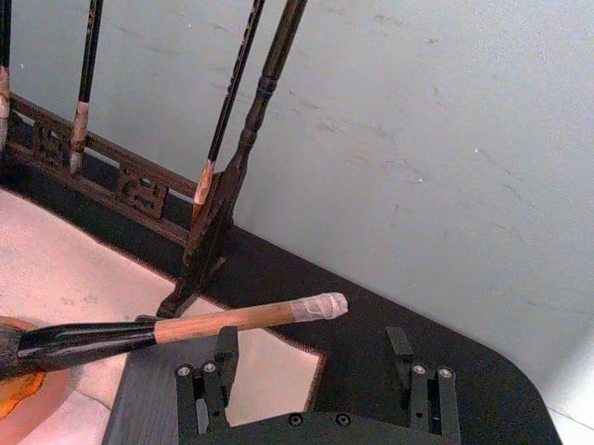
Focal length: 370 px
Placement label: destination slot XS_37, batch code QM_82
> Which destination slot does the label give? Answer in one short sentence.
The destination slot is XS_37.
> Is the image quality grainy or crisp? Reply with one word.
Grainy
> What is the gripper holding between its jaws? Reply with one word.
Nothing
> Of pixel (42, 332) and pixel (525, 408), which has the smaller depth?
Pixel (42, 332).
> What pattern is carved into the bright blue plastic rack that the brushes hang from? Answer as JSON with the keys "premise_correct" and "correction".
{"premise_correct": false, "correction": "The rack is dark brown and looks like carved wood, not bright blue plastic."}
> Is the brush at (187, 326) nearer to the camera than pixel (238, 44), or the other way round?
The brush at (187, 326).
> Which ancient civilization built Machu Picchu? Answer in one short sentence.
Machu Picchu was built by the Inca.
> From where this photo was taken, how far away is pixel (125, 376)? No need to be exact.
0.24m.
